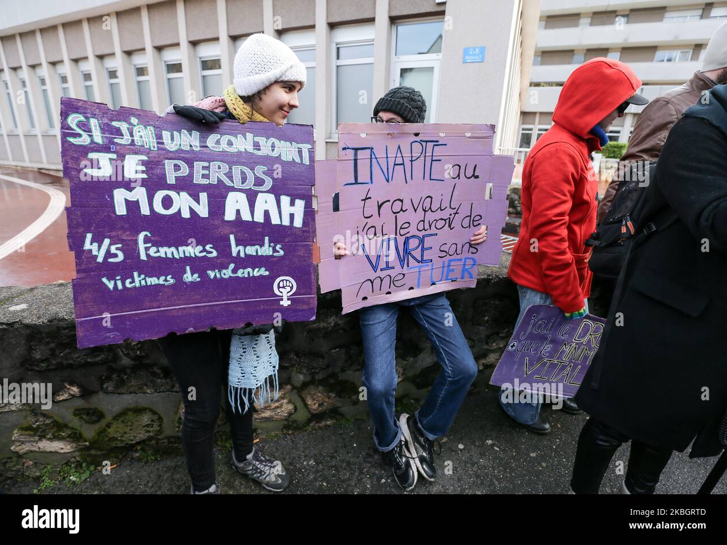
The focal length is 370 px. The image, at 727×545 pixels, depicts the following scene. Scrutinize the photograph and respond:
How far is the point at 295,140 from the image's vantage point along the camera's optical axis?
5.16ft

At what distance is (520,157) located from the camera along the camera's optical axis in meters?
10.5

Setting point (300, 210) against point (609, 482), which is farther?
point (609, 482)

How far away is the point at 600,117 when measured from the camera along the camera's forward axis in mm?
1836

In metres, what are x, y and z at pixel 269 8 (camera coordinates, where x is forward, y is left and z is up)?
(7.88, 1.97, 5.56)

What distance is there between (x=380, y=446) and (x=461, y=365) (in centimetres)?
63

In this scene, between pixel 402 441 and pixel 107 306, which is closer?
pixel 107 306

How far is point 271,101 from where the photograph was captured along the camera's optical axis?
1595 millimetres

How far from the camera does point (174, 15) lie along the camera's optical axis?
9.24 meters

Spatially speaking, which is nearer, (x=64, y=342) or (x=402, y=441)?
(x=64, y=342)

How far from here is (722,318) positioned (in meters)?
1.30

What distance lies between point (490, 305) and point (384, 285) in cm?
94

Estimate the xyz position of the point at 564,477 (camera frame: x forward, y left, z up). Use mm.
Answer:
(2099, -1127, -1151)

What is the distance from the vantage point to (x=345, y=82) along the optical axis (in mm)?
8047

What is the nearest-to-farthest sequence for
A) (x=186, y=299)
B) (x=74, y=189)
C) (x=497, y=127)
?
1. (x=74, y=189)
2. (x=186, y=299)
3. (x=497, y=127)

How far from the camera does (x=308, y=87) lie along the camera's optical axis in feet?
27.3

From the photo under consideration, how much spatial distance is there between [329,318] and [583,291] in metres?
1.51

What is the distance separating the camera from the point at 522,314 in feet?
6.89

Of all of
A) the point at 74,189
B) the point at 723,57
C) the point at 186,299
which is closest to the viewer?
the point at 74,189

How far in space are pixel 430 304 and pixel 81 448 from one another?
6.47 ft

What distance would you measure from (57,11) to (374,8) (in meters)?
10.8

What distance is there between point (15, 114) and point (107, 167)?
18821 mm

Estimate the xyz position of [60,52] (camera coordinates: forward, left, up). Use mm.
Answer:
(12286, 9950, 7223)
